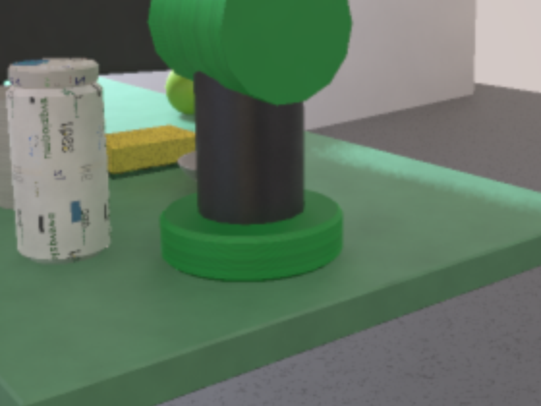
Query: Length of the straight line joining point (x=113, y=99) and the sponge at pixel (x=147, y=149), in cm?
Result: 49.2 cm
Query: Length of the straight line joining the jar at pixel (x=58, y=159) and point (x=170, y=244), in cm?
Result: 10.4 cm
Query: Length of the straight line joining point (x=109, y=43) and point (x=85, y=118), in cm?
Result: 51.1 cm
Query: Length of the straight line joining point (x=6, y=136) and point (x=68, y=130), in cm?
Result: 16.9 cm
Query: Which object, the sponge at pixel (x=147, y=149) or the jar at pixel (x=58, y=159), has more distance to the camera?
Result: The sponge
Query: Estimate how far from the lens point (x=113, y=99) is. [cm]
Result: 139.9 cm
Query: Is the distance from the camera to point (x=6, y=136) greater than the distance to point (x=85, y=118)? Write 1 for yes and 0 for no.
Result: 1
